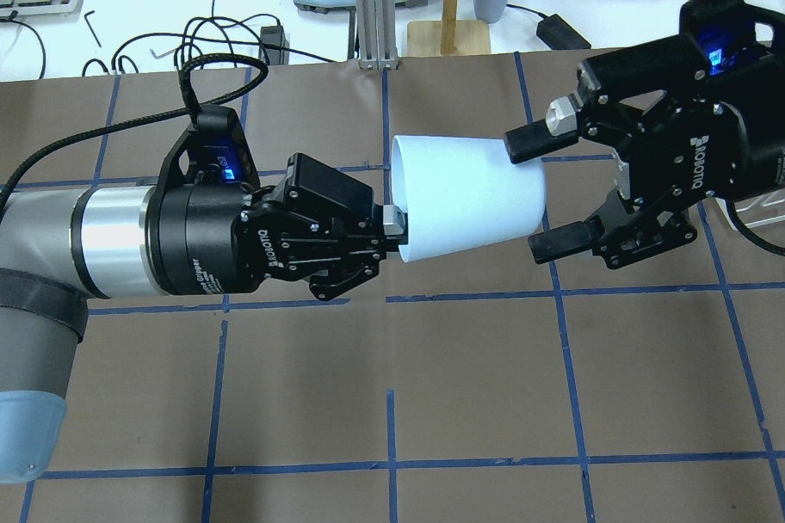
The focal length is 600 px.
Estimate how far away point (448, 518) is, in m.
0.75
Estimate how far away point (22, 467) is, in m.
0.35
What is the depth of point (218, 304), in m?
0.90
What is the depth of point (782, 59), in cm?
32.0
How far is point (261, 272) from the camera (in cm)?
42.2
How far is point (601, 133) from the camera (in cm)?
32.5
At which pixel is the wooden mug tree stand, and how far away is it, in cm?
(450, 35), 116.1 cm
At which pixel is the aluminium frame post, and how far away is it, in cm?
(377, 19), 97.0 cm
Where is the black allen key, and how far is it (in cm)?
(89, 24), 127.9 cm
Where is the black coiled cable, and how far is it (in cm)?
(201, 29), 122.9 cm
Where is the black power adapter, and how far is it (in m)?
(558, 34), 1.154 m
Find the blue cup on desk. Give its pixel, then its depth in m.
(488, 11), 1.181 m
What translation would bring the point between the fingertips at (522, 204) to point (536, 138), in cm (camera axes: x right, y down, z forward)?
-0.3, -2.8, -4.7
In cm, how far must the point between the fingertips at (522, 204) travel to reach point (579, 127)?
6.5
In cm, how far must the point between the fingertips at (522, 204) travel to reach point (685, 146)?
9.5
